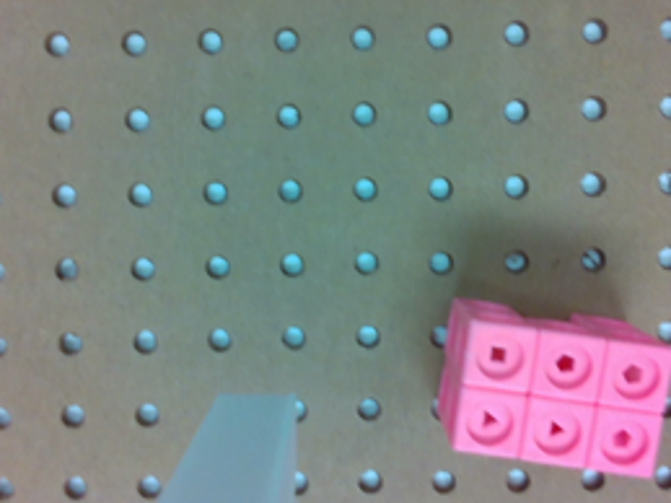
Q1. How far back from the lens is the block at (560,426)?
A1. Somewhere near 234mm.

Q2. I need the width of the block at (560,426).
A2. I'd say 20mm.

